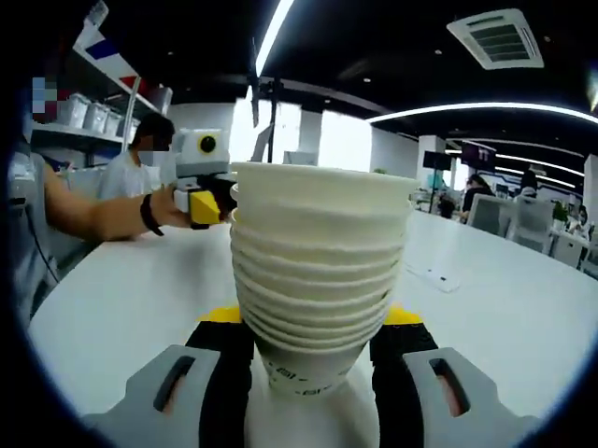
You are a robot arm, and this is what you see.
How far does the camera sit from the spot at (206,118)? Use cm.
About 404.9 centimetres from the camera.
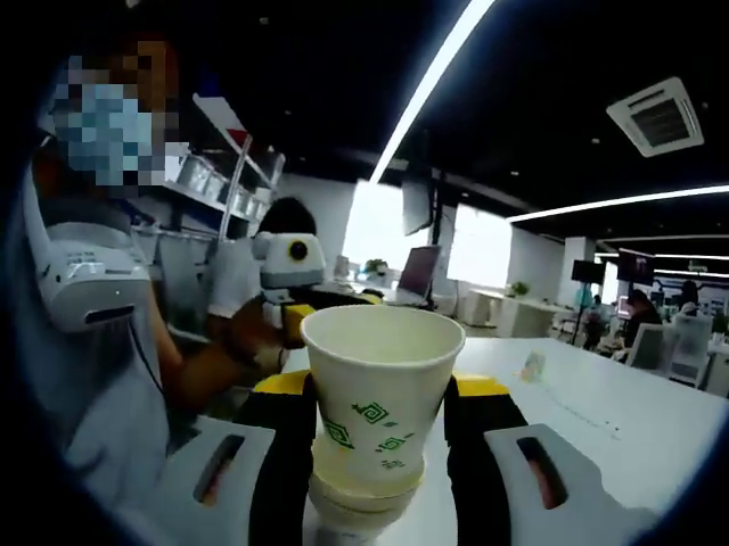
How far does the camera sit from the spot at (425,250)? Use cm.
About 108.3 centimetres from the camera.
